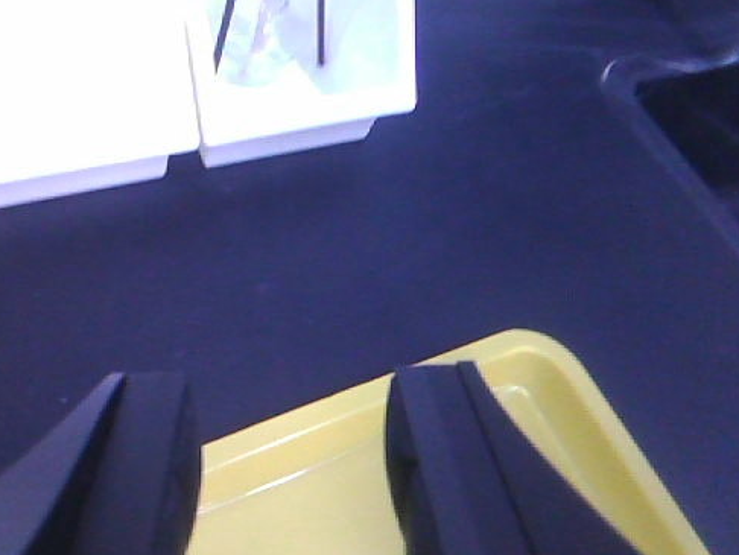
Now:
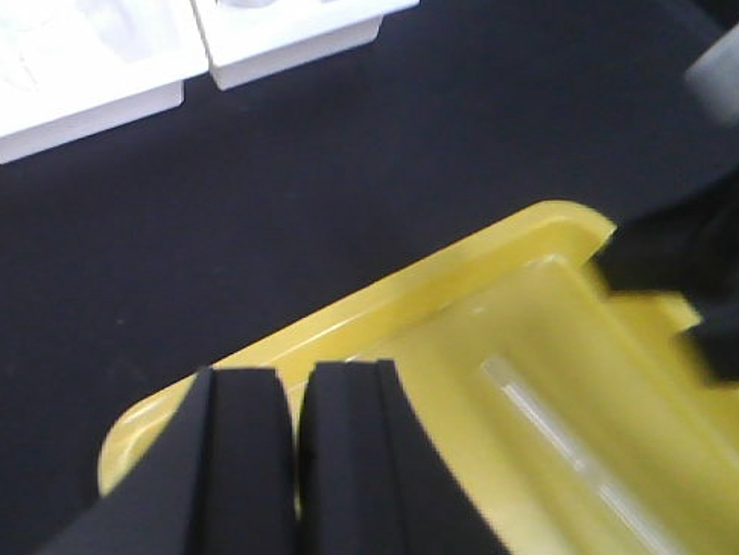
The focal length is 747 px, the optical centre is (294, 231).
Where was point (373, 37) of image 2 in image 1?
[363, 135]
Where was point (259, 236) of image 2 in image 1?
[224, 324]
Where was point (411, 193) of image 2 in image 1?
[383, 299]
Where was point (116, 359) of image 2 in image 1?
hidden
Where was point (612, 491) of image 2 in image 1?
out of view
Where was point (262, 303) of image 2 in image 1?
[218, 396]
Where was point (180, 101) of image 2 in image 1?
[163, 173]
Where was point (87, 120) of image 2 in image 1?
[64, 180]
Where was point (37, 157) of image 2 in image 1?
[5, 210]
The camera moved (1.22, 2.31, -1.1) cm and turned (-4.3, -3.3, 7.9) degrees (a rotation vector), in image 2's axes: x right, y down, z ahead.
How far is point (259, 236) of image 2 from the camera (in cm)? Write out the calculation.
Match in image 1: (224, 324)
Lens distortion: small
With the camera's turn undone = (224, 324) rotated by (4.3, 3.3, -7.9) degrees = (277, 273)
Shift in y = 273 - 236 = 37 px
Pixels from centre = 273 - 231 = 42 px
Depth = (focal length · move down - pixels from centre · move ahead) / shift = (747 · 2.31 - 42 · (-1.1)) / 37 = (1725.57 - (-46.2)) / 37 = 1771.77 / 37 = 47.9 cm
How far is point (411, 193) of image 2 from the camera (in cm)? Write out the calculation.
Match in image 1: (383, 299)
Lens distortion: small
With the camera's turn undone = (383, 299) rotated by (4.3, 3.3, -7.9) degrees = (431, 227)
Shift in y = 227 - 193 = 34 px
Pixels from centre = 227 - 231 = -4 px
Depth = (focal length · move down - pixels from centre · move ahead) / shift = (747 · 2.31 - (-4) · (-1.1)) / 34 = (1725.57 - 4.4) / 34 = 1721.17 / 34 = 50.6 cm
